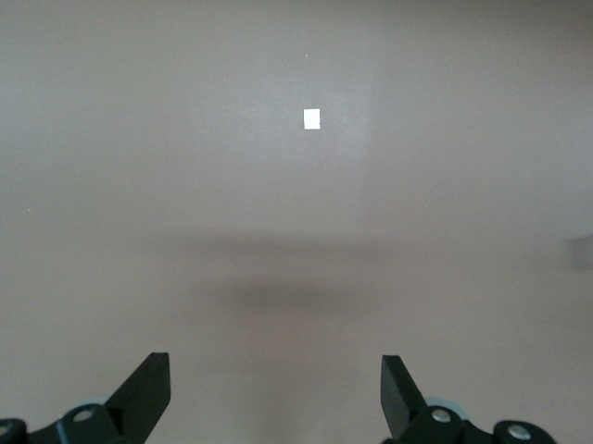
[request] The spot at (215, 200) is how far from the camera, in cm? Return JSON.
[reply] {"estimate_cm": 57.4}
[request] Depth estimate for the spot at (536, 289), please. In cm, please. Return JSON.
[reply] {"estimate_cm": 60.3}
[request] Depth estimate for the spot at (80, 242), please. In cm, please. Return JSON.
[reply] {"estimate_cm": 58.4}
